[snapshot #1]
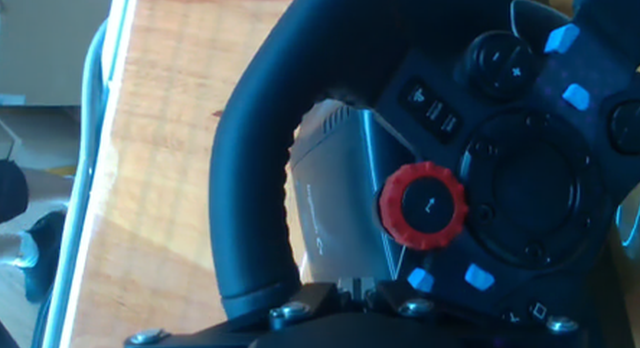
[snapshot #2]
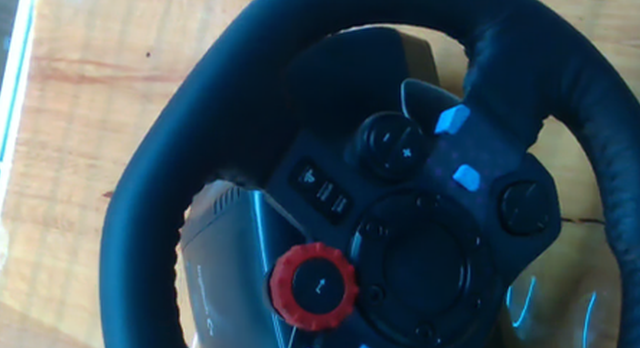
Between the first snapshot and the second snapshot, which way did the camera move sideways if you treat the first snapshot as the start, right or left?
Right.

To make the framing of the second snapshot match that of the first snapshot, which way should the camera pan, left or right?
Left.

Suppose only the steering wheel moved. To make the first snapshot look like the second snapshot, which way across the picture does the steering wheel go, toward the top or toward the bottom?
Toward the bottom.

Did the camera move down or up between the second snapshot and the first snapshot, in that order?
Down.

